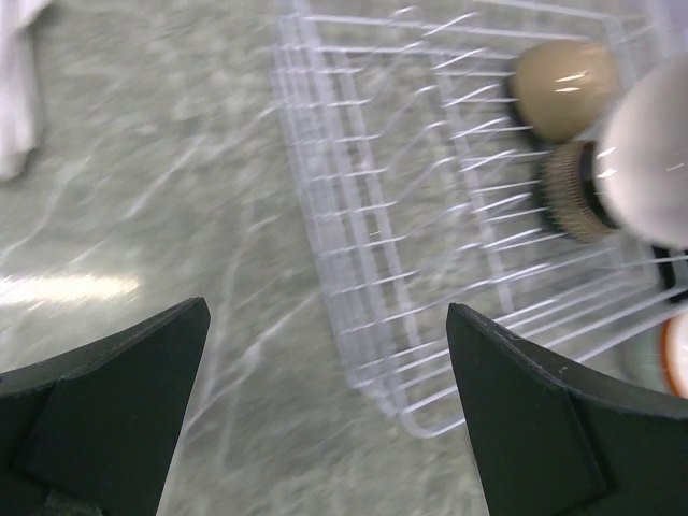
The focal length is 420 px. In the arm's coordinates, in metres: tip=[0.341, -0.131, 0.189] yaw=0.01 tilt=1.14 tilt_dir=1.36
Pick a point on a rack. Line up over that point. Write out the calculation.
Rack: pixel (430, 215)
Going straight down, the gripper lands at: (229, 330)
Gap right in the picture ~ 0.180 m
Gap up in the picture ~ 0.112 m
Picture right, in the arm's axes = (cos(yaw), sin(yaw)) = (cos(0.01), sin(0.01)) = (1.000, 0.010)
Picture up, in the arm's axes = (-sin(yaw), cos(yaw)) = (-0.010, 1.000)
Move = gap right * picture right + gap up * picture up = 0.180 * (1.000, 0.010) + 0.112 * (-0.010, 1.000) = (0.179, 0.114) m
Target = tip + move = (0.341, -0.131) + (0.179, 0.114) = (0.520, -0.017) m
Length of the move = sqrt(0.179**2 + 0.114**2) = 0.212 m
Lined up before moving (within 0.02 m)? 0.212 >= 0.02, so no
